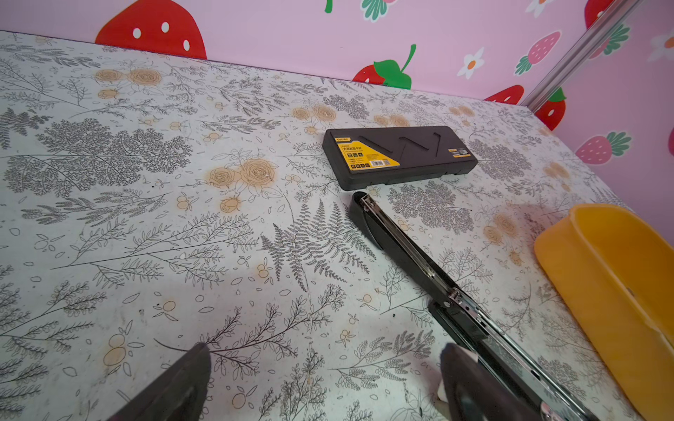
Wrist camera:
The distance from the camera to the surface at (250, 214) is 26 cm.
Between the surface at (419, 379) and the surface at (292, 115), the greater distance from the camera belongs to the surface at (292, 115).
The 3D distance between the surface at (250, 214) and the surface at (242, 28) comes to 34 cm.
In camera coordinates, the surface at (301, 237) has a depth of 26 cm.
The camera sees the surface at (205, 155) at a depth of 29 cm.
The photo places the surface at (242, 28) at a depth of 40 cm.
The depth at the surface at (346, 114) is 41 cm.
